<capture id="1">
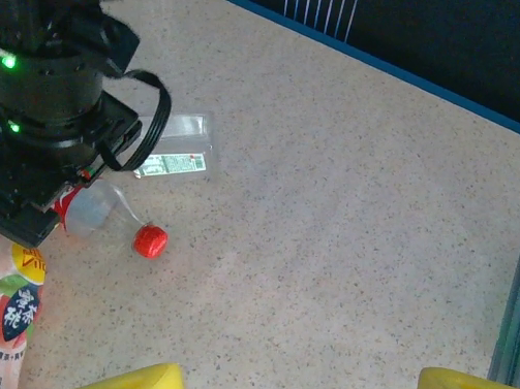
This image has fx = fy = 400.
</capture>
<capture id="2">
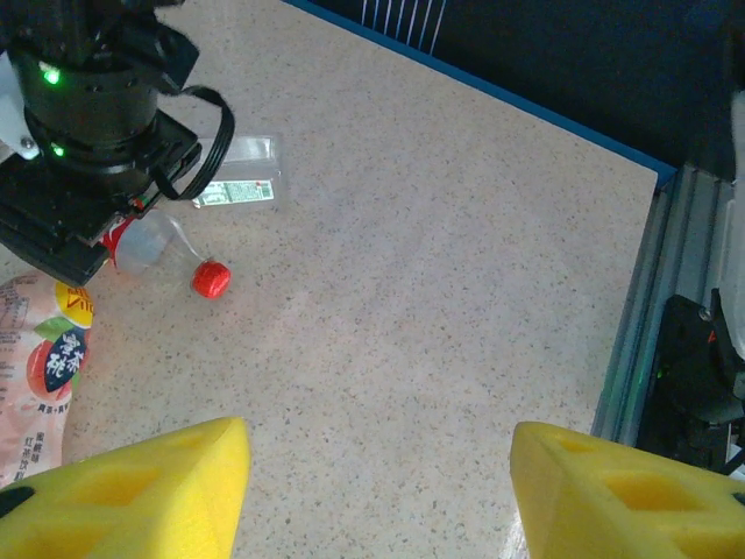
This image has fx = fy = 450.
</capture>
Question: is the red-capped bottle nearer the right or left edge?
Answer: left

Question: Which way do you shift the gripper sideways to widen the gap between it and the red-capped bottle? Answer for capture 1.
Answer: right

